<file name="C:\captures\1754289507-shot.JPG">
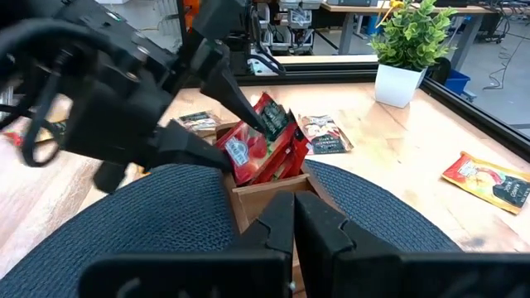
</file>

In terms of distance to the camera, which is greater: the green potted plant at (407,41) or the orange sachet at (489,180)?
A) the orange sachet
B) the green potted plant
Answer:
B)
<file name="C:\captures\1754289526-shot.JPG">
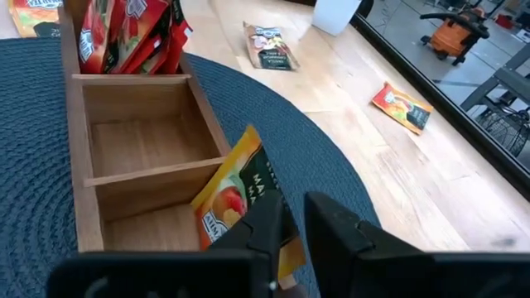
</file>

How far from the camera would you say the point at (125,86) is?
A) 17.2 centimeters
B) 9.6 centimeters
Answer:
A)
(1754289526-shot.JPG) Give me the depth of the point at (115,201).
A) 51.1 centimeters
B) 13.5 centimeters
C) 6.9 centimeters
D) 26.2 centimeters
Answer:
B)
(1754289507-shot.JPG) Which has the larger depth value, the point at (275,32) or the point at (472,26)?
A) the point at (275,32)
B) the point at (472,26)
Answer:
B)
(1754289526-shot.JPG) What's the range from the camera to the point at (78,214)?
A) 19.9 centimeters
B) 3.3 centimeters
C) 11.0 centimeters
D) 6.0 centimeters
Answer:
C)
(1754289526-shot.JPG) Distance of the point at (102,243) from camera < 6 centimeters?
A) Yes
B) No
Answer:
B)
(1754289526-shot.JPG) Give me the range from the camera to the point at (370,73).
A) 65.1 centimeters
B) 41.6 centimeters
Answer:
B)
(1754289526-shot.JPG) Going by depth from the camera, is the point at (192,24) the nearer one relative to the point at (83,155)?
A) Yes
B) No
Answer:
B)
